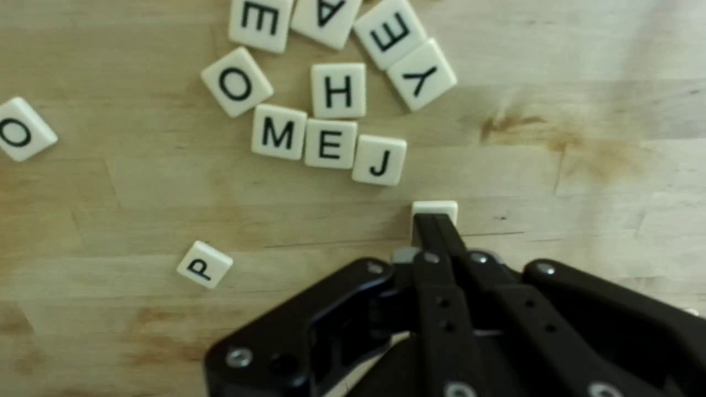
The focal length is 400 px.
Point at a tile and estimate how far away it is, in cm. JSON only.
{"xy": [234, 78], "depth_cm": 14.0}
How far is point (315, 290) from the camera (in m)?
0.11
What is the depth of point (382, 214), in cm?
17.3
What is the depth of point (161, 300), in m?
0.19
